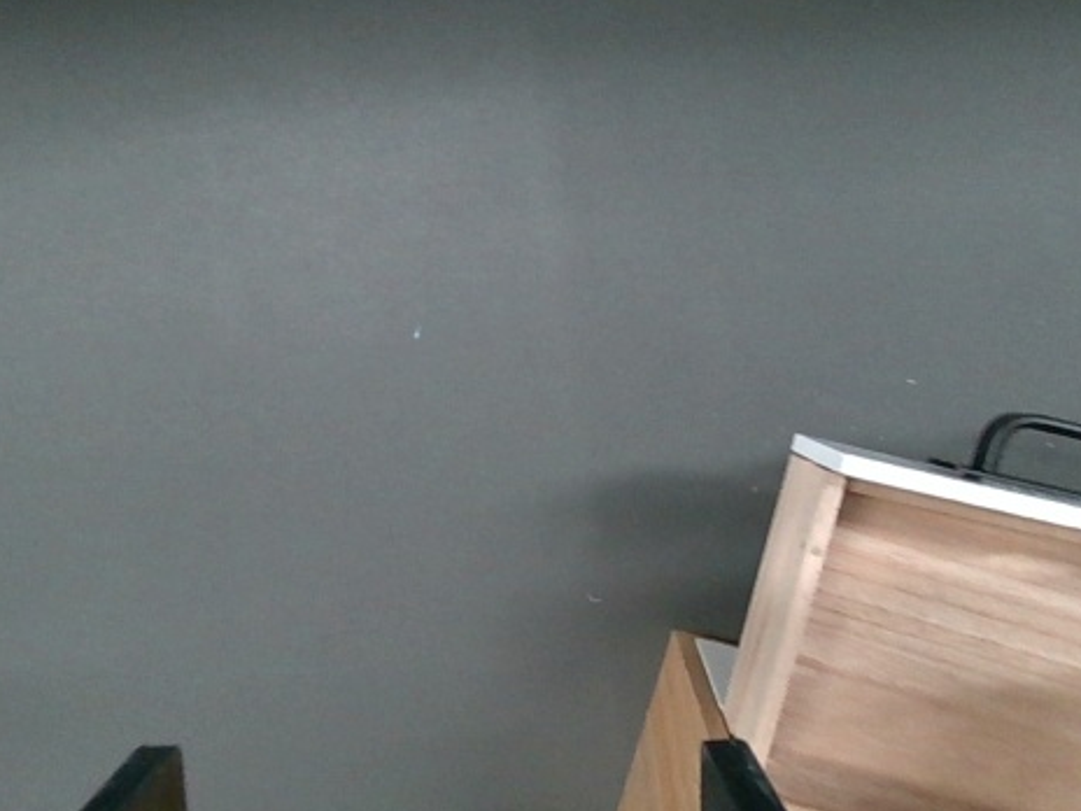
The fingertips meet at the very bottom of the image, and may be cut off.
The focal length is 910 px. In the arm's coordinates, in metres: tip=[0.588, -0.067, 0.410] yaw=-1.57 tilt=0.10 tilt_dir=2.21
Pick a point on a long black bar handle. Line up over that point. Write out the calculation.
Long black bar handle: pixel (1000, 429)
Going straight down, the gripper lands at: (541, 462)
Error right in the image ≈ 0.217 m
Error up in the image ≈ 0.035 m
Image right, in the arm's axes = (cos(yaw), sin(yaw)) = (cos(-1.57), sin(-1.57)) = (0.001, -1.000)
Image up, in the arm's axes = (-sin(yaw), cos(yaw)) = (1.000, 0.001)
Move = error right · image right + error up · image up = 0.217 · (0.001, -1.000) + 0.035 · (1.000, 0.001) = (0.035, -0.217) m
New position = tip + move = (0.588, -0.067) + (0.035, -0.217) = (0.623, -0.284) m
Distance to move = √(0.035² + (-0.217)²) = 0.220 m
Already lined up (within 0.02 m)? 0.220 ≥ 0.02, so no
